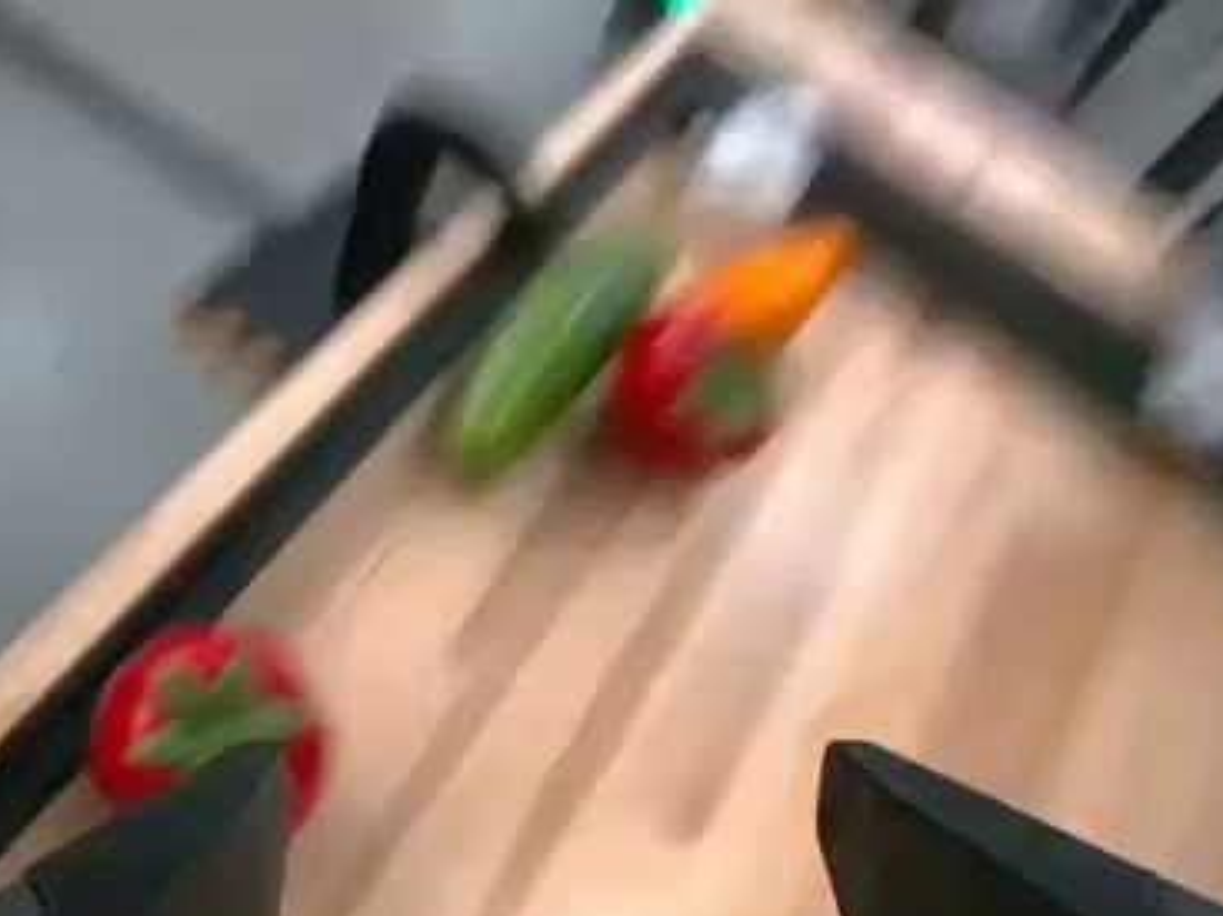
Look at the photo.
Question: Up or down in the image: which way must the green cucumber move to reach the red tomato at <208, 694>?
Answer: down

Question: Is the red tomato at <208, 694> a place that the green cucumber reaches by moving closer to the camera or farther from the camera?
Answer: closer

Question: Hey, quick question: would the green cucumber be narrow enough for the gripper if the fingers open to 90 mm?
Answer: yes

Question: To put the green cucumber where the red tomato at <208, 694> is, should it go right or left in the photo?
Answer: left

Question: The red tomato at <208, 694> stays where it is. Does the red pepper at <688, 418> need to move up or down in the image to get there?
Answer: down

Question: Which horizontal direction does the red tomato at <208, 694> take toward the red pepper in this image, right or left?
Answer: right

Question: Is the 30 mm finger gap too small to fit the red pepper?
Answer: yes

